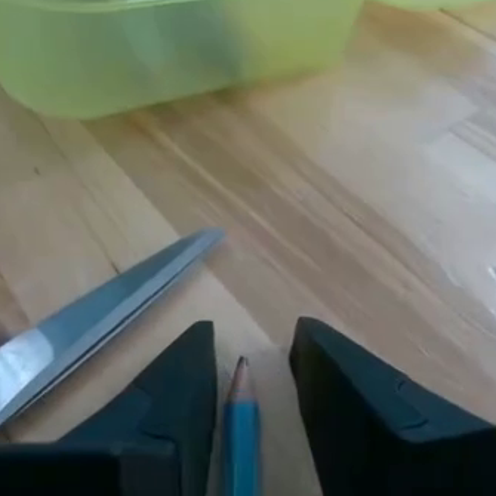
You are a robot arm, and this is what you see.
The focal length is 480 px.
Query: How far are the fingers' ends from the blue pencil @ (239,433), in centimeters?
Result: 2.5 cm.
